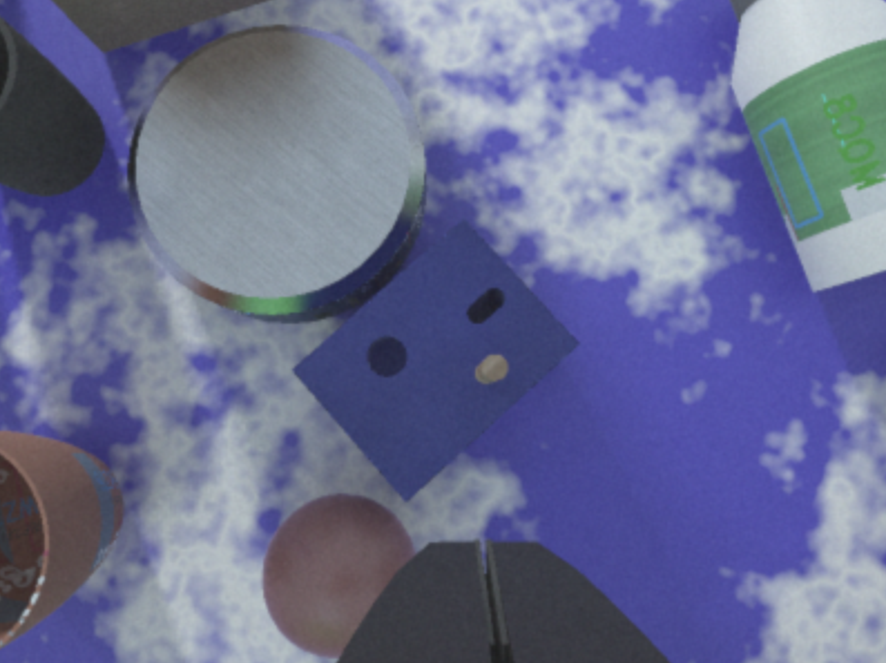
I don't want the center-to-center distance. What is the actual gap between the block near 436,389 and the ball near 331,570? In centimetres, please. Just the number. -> 0.7
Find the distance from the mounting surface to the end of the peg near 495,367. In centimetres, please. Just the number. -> 3.6
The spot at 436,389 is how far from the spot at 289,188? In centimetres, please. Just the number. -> 6.9
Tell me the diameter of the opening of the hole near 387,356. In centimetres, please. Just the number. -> 1.1
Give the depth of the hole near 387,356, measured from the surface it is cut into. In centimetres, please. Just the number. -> 0.8
